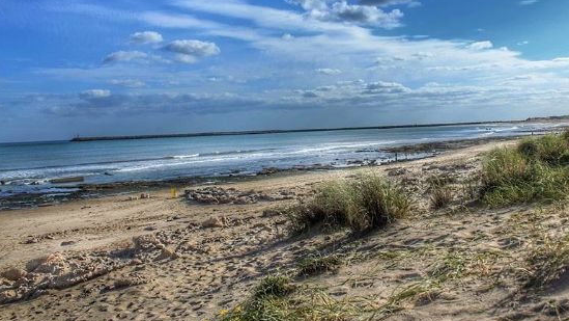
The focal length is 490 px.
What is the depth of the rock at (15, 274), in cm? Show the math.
Endpoints: (1, 276), (26, 271)
Real size ≈ 36.6 cm
Size in pixels = sqrt((26 - 1)^2 + (276 - 271)^2) = 25 px
Depth = focal length * real size / size in pixels = 490 * 36.6 / 25 = 717.4 cm
